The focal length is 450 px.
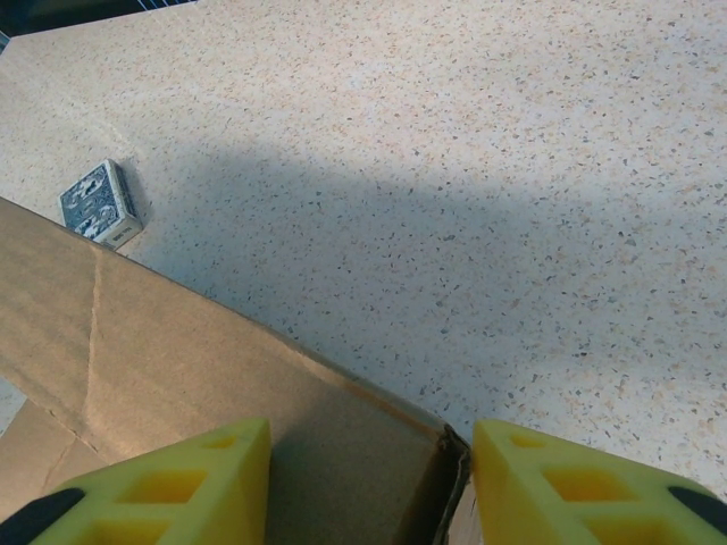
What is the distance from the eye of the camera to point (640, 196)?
9.92 inches

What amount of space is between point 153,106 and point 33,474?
34.9 centimetres

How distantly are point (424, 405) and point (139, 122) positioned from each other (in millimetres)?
408

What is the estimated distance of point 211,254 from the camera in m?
0.35

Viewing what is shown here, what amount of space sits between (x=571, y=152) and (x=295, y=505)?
26.5 centimetres

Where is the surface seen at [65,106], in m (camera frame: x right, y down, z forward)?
(-0.355, -0.203, 0.521)

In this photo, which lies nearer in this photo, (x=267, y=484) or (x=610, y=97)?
(x=267, y=484)

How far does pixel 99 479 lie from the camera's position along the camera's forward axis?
6.7cm

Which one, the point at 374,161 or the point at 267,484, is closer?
the point at 267,484

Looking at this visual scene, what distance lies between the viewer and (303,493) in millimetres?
94

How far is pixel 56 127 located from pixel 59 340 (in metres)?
0.48

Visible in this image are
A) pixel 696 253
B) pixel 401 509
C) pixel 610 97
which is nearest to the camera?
pixel 401 509

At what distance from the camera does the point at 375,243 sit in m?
0.30

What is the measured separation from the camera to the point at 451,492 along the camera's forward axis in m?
0.09

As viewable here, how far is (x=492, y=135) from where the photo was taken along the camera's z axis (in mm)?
302

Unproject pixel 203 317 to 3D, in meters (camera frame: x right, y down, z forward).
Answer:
(-0.047, 0.012, 0.129)

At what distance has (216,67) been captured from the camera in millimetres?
444
